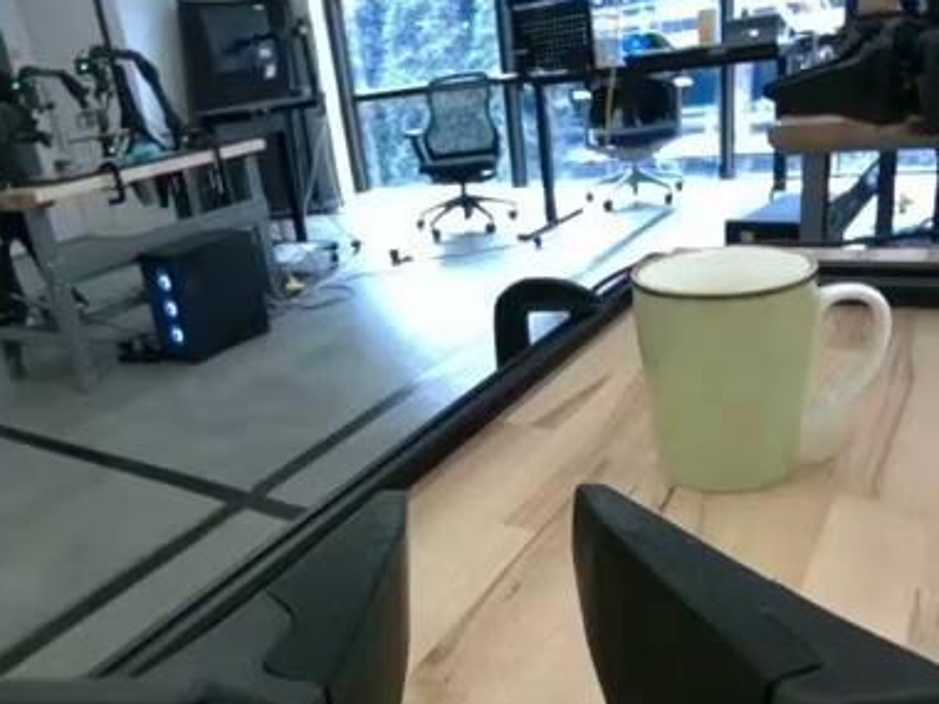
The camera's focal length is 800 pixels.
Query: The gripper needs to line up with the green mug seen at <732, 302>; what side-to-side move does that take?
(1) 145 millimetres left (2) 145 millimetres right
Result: (2)
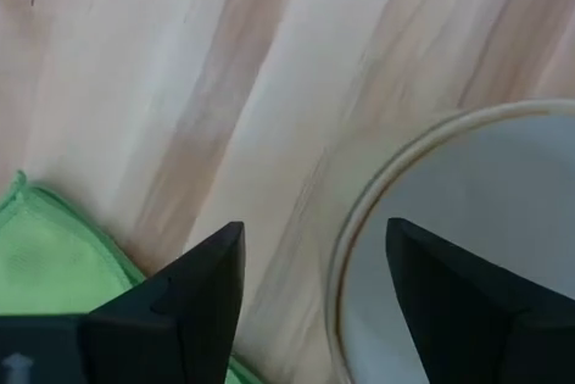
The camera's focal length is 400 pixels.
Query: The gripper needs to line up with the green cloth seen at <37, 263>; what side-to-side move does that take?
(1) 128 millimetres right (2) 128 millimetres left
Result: (2)
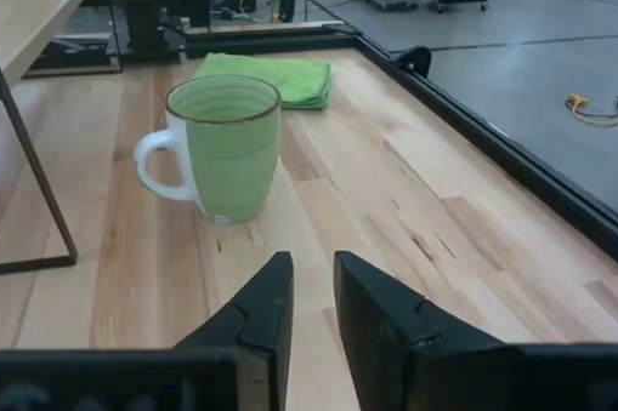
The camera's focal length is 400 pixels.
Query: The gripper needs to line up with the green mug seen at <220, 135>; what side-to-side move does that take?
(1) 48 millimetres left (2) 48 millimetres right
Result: (1)
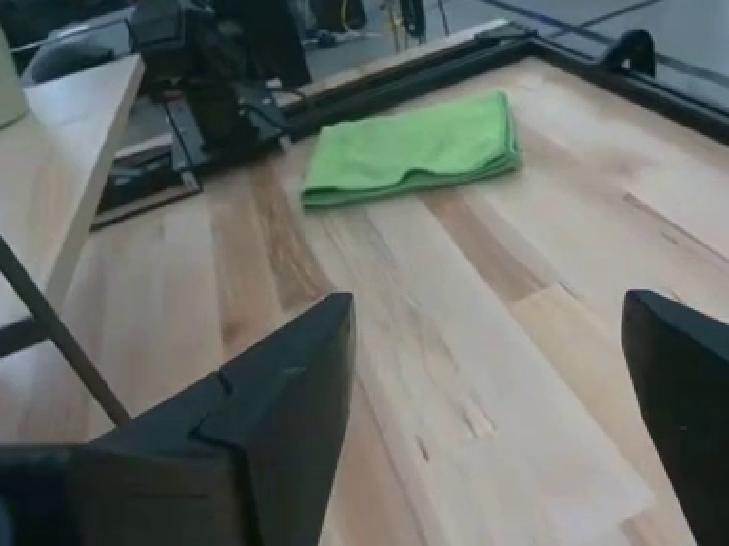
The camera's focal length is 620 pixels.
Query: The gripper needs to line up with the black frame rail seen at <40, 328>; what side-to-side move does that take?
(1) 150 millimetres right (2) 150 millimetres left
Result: (2)
